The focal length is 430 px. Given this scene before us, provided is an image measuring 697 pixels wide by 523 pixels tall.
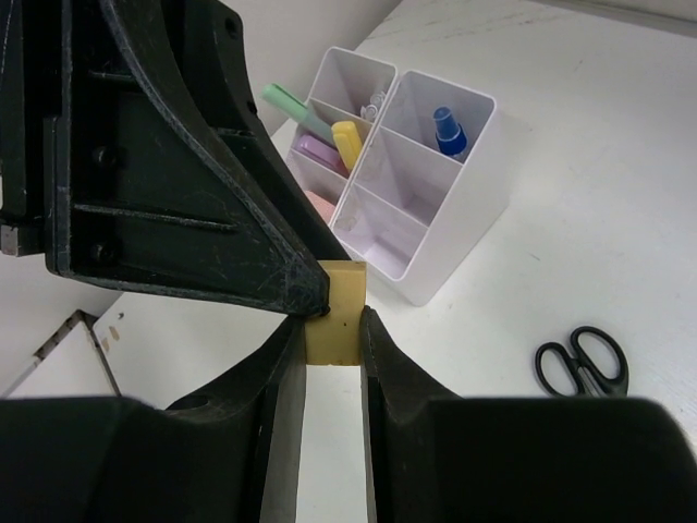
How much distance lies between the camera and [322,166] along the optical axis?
1.369ft

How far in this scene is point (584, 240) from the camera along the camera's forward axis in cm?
37.7

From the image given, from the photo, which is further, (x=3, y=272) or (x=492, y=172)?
(x=3, y=272)

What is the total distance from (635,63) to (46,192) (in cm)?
51.7

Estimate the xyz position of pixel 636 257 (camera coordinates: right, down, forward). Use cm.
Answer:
(23.8, -0.6, 35.4)

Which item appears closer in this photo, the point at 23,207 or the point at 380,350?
the point at 380,350

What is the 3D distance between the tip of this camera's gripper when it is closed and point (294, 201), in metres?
0.04

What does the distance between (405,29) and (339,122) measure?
29.2cm

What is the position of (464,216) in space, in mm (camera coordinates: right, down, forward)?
(97, -41, 367)

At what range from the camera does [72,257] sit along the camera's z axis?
0.421ft

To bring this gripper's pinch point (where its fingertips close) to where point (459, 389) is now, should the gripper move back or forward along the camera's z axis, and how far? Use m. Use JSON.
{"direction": "forward", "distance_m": 0.218}

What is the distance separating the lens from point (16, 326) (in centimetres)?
57.8

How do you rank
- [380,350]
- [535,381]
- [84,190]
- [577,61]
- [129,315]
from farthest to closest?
[129,315] → [577,61] → [535,381] → [84,190] → [380,350]

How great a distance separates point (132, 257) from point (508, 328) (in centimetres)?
31.8

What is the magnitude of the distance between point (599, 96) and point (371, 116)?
0.24 metres

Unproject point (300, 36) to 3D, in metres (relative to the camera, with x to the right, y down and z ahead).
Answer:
(-0.070, -0.318, 0.596)

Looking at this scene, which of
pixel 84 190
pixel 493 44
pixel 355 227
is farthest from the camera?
pixel 493 44

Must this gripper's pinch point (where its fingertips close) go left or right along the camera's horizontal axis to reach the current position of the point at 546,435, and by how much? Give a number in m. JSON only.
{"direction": "right", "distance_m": 0.020}

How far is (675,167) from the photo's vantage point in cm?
37.1

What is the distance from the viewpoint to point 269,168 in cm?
15.3

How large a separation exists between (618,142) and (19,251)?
46.1cm

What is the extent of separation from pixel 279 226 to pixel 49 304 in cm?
61.1

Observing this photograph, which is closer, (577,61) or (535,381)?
(535,381)

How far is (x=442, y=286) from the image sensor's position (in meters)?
0.41

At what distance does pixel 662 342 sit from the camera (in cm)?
32.2

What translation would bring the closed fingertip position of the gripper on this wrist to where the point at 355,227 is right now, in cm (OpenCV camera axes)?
(1.0, -5.6, 27.9)

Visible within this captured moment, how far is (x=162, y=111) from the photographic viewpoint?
11.9 centimetres
